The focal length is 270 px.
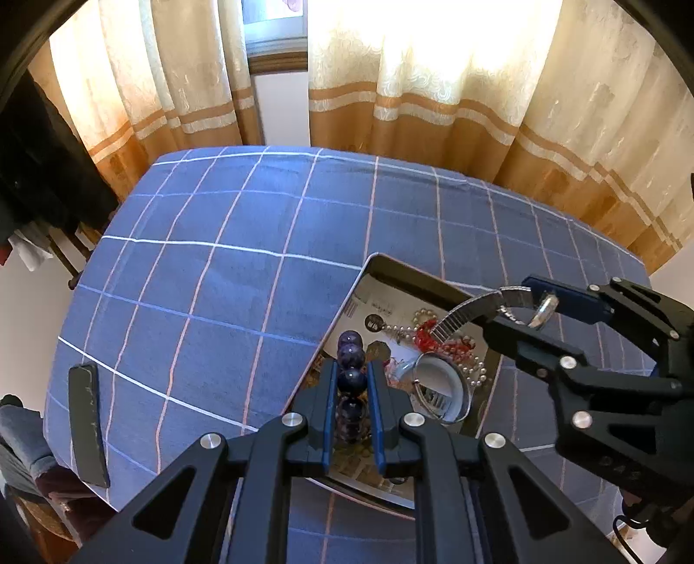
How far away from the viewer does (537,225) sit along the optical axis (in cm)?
33.7

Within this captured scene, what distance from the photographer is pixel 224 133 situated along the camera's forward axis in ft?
1.822

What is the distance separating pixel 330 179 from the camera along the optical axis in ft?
1.118

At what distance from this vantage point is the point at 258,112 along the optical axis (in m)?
0.642

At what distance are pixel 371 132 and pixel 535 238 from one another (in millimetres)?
475

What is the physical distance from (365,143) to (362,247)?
53.7 centimetres

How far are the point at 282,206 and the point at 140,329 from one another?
0.234 metres

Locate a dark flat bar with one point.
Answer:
(88,425)

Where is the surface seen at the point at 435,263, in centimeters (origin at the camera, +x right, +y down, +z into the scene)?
(9.9, -4.0, 29.5)

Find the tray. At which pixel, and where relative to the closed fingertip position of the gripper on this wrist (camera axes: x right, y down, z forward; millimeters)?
[404, 273], offset (52, -58, 121)

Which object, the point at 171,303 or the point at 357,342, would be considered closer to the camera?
the point at 357,342

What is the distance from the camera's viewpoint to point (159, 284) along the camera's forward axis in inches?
10.40

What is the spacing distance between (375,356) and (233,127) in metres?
0.683

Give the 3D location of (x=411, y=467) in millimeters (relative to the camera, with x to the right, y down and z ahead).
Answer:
(18, 50, 66)

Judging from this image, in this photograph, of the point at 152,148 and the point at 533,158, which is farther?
the point at 152,148

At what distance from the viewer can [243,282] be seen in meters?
0.271

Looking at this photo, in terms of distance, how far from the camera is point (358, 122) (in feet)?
2.068

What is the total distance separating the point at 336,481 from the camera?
0.192 m

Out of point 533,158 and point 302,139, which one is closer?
point 533,158
